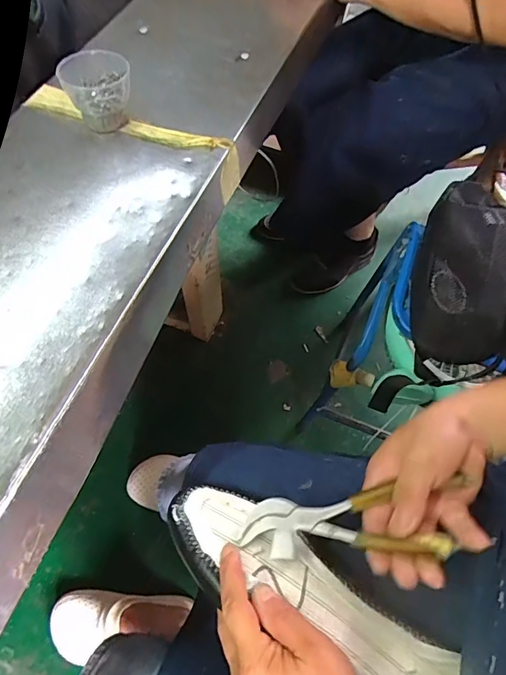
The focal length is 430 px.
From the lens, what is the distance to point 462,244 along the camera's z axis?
0.572 meters

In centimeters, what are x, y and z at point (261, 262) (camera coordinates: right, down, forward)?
(2.4, -20.9, 121.6)

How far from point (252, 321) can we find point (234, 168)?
71.5cm

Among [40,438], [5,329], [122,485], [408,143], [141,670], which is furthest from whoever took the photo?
[122,485]

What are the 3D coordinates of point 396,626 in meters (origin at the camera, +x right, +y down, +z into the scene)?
(0.114, 0.230, 0.346)

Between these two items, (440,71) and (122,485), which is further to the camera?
(122,485)

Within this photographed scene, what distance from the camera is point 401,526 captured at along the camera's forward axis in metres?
0.338

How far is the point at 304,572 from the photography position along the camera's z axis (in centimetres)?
35.0

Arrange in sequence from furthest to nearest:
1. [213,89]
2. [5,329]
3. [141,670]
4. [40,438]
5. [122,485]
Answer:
[122,485]
[213,89]
[141,670]
[5,329]
[40,438]

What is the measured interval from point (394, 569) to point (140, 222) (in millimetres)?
348

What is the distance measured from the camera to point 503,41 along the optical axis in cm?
58.3

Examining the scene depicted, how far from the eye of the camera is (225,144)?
42.3 centimetres

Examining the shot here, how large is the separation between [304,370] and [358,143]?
0.530 meters

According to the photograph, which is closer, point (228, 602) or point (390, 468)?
point (228, 602)

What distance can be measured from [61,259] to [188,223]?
0.111 metres

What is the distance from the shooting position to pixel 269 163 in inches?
36.74

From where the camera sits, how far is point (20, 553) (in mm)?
277

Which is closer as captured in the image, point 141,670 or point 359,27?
point 141,670

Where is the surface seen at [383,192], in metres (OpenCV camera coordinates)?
(0.269, -0.300, 0.896)

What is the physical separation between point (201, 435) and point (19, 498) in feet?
2.341

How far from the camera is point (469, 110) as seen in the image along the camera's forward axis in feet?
2.295

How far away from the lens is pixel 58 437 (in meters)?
0.295

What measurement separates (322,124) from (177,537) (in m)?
0.721
